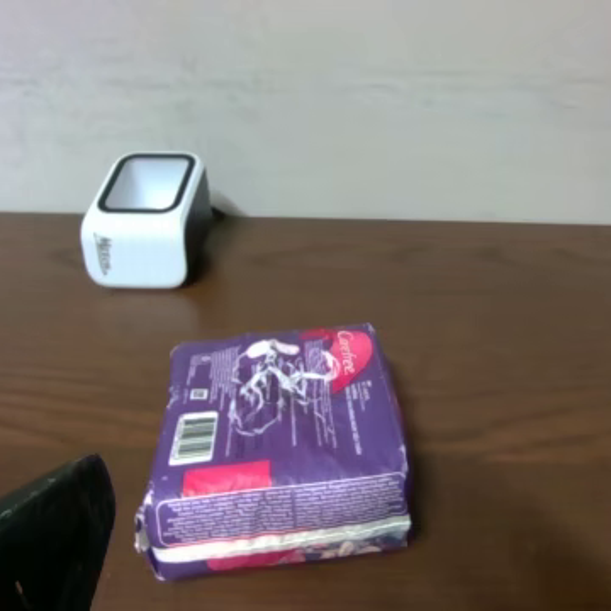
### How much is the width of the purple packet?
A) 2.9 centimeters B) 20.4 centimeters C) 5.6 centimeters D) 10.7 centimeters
D

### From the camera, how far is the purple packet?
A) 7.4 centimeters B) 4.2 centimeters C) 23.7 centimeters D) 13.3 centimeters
C

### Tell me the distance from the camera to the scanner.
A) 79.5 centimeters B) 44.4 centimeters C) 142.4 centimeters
B

